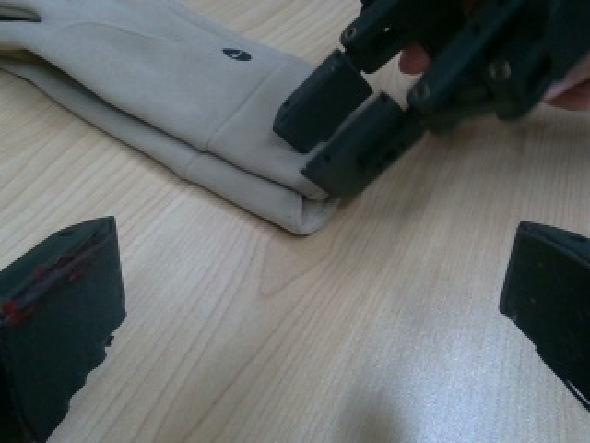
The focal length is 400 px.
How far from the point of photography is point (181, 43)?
7.87 inches

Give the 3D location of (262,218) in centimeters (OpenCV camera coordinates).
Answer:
(-1.3, -0.1, 16.4)

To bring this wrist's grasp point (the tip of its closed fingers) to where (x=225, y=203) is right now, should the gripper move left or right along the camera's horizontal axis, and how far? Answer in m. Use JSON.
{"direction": "left", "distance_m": 0.033}

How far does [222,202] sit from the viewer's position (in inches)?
6.60

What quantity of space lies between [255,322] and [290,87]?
4.62 inches

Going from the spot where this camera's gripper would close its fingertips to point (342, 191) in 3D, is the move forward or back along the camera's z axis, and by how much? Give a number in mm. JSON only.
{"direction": "forward", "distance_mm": 36}

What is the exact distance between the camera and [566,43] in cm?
11.2

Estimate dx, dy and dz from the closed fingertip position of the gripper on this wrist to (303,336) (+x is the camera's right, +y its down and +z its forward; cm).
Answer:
(-0.1, 3.1, 1.9)

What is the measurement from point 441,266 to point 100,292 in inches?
4.93

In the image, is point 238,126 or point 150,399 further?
point 238,126

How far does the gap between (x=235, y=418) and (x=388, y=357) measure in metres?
0.052

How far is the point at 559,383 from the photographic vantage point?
0.132m

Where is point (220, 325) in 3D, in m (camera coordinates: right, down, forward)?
(-0.025, 0.035, 0.132)

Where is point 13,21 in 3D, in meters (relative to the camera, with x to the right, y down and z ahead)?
(-0.149, -0.106, 0.203)

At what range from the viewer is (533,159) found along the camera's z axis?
0.207 metres

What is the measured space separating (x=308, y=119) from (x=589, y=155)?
6.10 inches

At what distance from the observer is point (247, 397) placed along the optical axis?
0.118 metres

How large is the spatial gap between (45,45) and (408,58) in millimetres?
172

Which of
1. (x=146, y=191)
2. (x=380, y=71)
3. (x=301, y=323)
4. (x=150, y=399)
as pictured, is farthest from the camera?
(x=380, y=71)

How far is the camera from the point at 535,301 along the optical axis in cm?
8.1

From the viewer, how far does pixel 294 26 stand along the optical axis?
0.915ft

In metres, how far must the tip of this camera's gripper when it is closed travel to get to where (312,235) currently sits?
0.047

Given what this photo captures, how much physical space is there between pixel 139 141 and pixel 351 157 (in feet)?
0.331

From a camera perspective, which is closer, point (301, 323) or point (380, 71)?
point (301, 323)

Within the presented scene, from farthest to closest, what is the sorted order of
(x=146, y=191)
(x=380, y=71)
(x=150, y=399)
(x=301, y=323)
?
(x=380, y=71)
(x=146, y=191)
(x=301, y=323)
(x=150, y=399)

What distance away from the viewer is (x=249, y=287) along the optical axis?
0.143m

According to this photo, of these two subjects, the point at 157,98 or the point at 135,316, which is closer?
the point at 135,316
